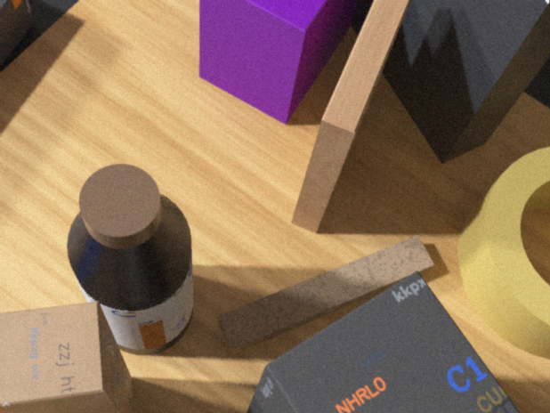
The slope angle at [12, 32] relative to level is 90°.
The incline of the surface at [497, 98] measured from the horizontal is 90°.
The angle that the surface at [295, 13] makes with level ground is 0°.
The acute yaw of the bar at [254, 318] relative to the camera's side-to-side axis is 24°.
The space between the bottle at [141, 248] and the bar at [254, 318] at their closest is 15 millimetres.
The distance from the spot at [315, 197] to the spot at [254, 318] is 74 millimetres.
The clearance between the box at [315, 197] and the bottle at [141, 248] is 72 millimetres.
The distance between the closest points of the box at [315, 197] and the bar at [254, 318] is 27 millimetres.
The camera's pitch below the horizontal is 66°.
